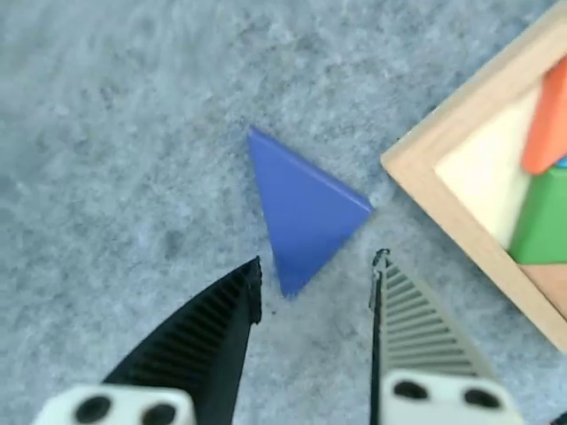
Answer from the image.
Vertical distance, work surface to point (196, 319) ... 4.1 cm
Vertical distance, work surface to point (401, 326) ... 4.9 cm
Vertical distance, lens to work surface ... 11.5 cm
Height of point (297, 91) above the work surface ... 0.0 cm
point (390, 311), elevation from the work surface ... 4.4 cm
